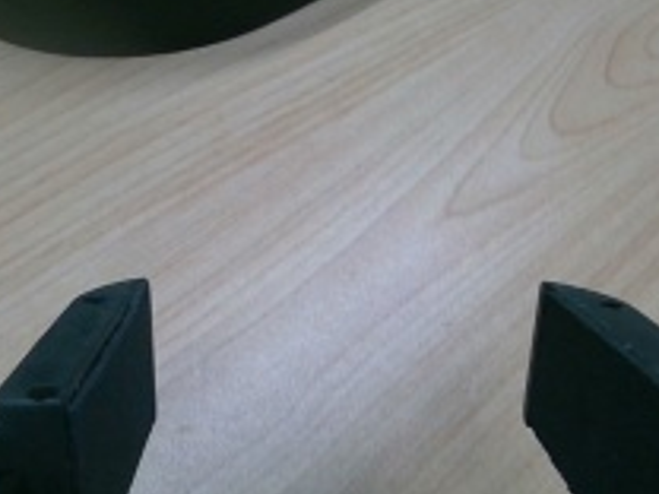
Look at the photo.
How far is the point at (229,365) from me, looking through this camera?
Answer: 14.5 centimetres
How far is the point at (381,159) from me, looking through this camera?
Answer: 18.8 centimetres
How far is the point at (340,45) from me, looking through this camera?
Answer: 22.2 centimetres
